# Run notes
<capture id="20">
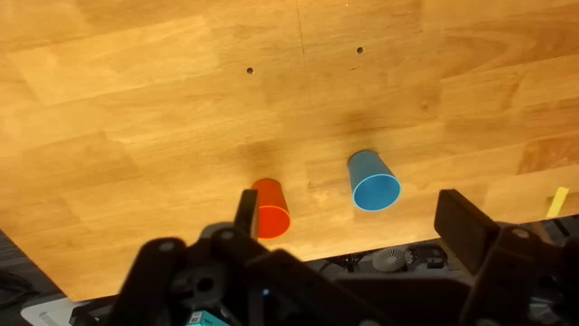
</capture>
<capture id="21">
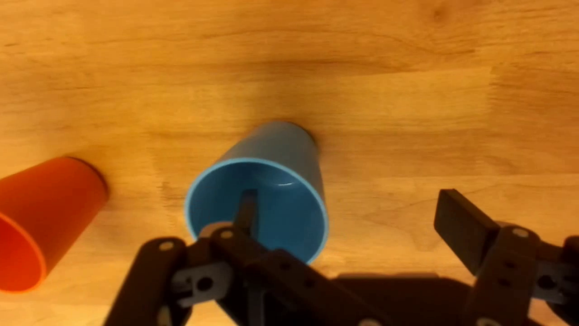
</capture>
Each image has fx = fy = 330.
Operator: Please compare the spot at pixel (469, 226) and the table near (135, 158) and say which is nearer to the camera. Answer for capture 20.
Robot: the spot at pixel (469, 226)
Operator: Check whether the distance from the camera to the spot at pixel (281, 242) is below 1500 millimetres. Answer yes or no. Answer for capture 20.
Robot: yes
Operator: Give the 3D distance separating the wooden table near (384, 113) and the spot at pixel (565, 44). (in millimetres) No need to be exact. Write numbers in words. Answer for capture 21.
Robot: one hundred ten millimetres
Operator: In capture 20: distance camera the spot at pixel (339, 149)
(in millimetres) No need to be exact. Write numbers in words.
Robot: five hundred seventy-four millimetres
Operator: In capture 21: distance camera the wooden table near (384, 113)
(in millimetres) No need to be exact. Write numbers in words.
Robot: two hundred twenty-eight millimetres
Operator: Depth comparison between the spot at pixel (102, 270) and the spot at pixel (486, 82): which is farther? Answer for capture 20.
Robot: the spot at pixel (102, 270)
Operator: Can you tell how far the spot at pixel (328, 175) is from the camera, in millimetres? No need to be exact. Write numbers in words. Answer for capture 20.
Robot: six hundred eight millimetres
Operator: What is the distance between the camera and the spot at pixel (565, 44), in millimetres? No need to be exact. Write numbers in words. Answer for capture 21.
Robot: one hundred ninety-nine millimetres
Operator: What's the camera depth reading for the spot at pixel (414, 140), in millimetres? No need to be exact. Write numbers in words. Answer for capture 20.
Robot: five hundred seventy-three millimetres
